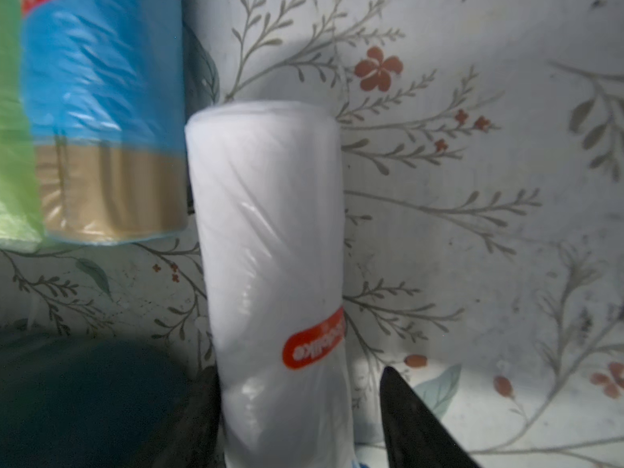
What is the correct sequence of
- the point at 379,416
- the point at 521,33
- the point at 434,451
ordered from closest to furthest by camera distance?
1. the point at 434,451
2. the point at 521,33
3. the point at 379,416

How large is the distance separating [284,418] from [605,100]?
5.08 inches

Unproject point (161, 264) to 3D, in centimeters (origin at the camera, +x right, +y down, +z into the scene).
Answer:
(-7.2, 1.4, 12.5)

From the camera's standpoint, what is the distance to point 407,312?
10.6 centimetres

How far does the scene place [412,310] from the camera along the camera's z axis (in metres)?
0.105

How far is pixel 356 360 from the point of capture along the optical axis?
0.113m

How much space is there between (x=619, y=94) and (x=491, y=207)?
4.4 cm

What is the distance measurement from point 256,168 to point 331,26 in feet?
0.211

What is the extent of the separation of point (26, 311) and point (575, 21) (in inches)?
10.73

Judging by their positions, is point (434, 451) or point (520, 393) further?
point (520, 393)

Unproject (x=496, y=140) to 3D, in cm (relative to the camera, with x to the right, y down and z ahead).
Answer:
(6.1, -2.9, 9.1)

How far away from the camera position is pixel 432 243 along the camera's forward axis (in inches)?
3.93

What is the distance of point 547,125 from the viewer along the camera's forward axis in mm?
87

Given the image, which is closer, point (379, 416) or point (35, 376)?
point (35, 376)

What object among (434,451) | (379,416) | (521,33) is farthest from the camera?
(379,416)

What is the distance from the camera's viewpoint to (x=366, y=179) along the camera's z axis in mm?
101

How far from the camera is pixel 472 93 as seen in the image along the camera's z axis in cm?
9.0

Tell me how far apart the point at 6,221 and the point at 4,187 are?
11mm

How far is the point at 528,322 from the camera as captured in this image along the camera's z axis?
98 mm

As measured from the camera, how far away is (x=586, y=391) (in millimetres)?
98

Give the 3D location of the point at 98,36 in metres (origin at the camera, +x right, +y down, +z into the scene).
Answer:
(-0.059, -0.051, 0.071)

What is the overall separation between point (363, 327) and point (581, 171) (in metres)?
0.087

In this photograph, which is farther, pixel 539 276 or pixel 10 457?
pixel 539 276
